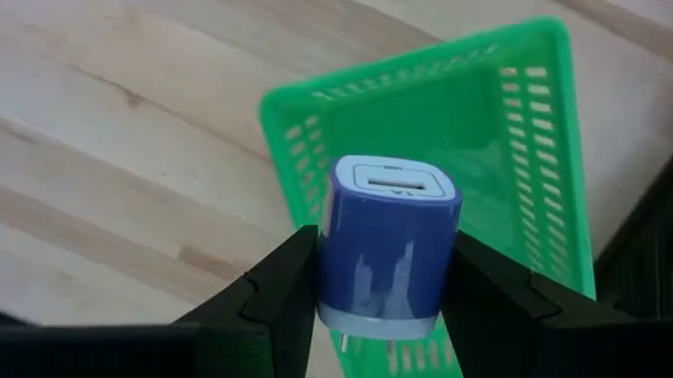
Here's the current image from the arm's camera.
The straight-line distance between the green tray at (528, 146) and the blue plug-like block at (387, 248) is 13.8 cm.
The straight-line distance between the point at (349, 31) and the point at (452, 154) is 8.2 cm.
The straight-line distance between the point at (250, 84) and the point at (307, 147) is 4.9 cm.
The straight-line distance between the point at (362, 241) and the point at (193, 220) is 18.1 cm.
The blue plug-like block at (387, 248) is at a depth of 8.1 cm.
